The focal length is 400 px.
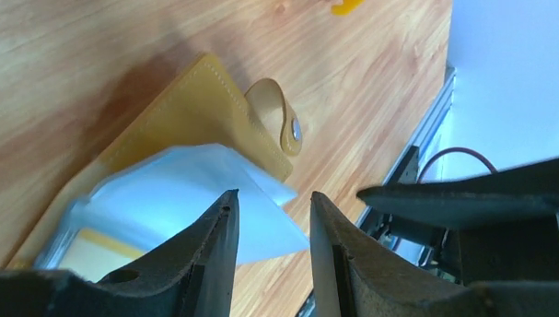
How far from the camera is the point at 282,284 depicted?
0.320m

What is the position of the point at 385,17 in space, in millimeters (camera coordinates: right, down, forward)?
(96, -129, 360)

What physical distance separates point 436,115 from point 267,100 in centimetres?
51.7

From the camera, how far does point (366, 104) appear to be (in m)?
0.373

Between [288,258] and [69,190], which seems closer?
[69,190]

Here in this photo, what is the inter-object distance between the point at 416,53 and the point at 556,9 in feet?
0.808

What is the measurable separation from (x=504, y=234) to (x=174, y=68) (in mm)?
176

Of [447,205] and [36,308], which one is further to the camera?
[447,205]

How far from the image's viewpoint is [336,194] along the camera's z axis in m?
0.370

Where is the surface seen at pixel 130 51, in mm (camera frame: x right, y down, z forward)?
(-58, -41, 152)

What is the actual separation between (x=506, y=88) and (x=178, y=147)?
64.8 cm

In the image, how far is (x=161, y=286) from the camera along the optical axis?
0.205 ft

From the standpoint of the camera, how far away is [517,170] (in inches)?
6.68

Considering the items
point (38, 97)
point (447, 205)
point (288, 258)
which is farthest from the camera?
point (288, 258)

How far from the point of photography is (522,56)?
60.4 centimetres

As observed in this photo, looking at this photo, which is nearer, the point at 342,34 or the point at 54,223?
the point at 54,223

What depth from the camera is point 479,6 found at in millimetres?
592

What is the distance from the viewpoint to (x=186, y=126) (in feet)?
0.546

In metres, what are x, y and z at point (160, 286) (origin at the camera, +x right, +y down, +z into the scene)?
(-0.019, 0.020, 0.063)

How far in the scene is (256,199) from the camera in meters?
0.176

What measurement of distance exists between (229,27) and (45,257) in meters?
0.128

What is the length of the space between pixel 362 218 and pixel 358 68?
186 mm

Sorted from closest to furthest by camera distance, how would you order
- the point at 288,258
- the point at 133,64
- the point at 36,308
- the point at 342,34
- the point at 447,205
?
the point at 36,308
the point at 133,64
the point at 447,205
the point at 342,34
the point at 288,258
